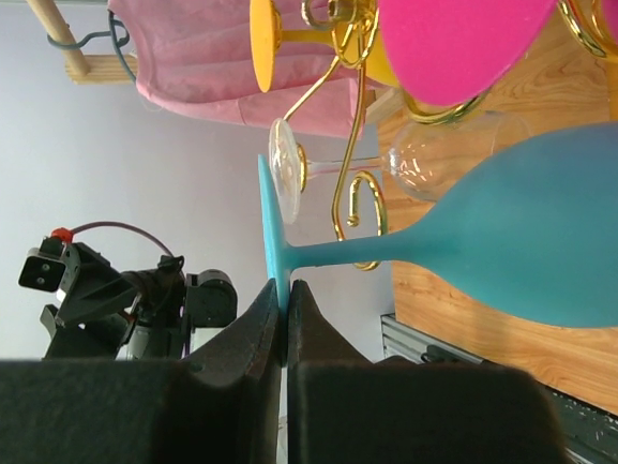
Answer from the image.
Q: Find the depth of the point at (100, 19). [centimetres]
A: 81.7 cm
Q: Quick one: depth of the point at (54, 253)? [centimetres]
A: 47.1 cm
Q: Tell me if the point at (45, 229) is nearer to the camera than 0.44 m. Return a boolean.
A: false
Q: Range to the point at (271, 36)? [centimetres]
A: 26.6 cm
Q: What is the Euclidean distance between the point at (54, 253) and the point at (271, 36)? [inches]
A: 14.5 in
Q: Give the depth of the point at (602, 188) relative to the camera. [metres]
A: 0.130 m
